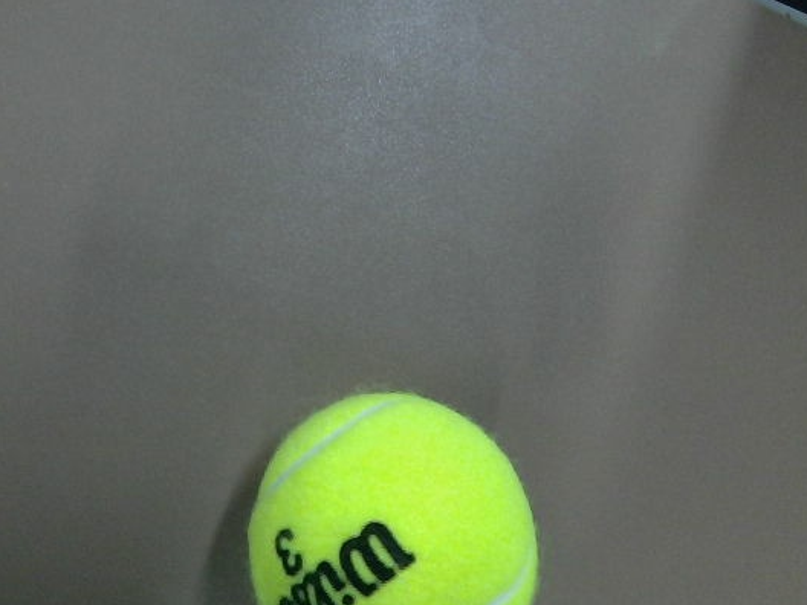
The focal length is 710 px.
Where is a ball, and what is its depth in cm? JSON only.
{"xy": [390, 507], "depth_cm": 14.6}
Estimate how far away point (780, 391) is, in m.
0.230
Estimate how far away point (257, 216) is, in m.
0.210
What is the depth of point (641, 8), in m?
0.238
